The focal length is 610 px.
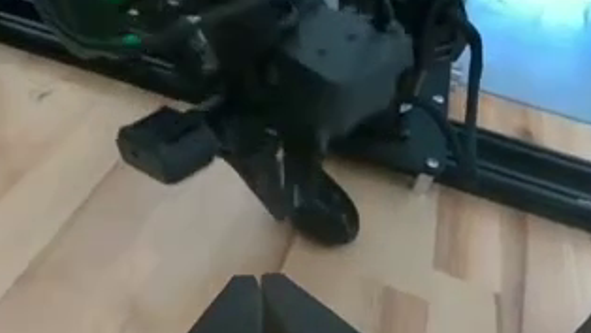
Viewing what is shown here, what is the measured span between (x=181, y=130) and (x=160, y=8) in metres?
0.060

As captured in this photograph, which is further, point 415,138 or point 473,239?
point 415,138

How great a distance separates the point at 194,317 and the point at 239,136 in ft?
0.346

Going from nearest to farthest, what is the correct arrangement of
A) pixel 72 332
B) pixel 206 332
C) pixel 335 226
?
pixel 206 332
pixel 72 332
pixel 335 226

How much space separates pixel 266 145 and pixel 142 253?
10.5 centimetres

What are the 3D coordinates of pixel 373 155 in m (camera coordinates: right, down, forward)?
(0.057, -0.008, 0.482)

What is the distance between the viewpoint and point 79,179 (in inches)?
15.91

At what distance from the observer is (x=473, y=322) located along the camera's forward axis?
38.9cm

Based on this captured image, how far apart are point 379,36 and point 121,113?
24.7 centimetres

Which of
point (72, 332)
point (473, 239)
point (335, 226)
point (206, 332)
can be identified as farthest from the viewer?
point (473, 239)

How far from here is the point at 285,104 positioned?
31.1cm

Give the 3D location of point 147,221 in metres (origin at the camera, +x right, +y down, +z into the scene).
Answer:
(-0.097, 0.036, 0.389)

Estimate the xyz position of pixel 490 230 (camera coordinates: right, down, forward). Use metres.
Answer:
(0.139, 0.047, 0.468)

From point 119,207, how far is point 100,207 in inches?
0.49

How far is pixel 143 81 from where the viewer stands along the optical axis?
511mm

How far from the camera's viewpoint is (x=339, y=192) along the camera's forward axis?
0.412 meters

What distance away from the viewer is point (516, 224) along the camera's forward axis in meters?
0.480

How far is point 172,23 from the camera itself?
276 mm

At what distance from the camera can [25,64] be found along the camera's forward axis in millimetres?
502

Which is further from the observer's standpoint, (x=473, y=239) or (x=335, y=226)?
(x=473, y=239)

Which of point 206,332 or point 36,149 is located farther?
point 36,149

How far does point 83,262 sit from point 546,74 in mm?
2735

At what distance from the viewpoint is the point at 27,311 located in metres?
0.310
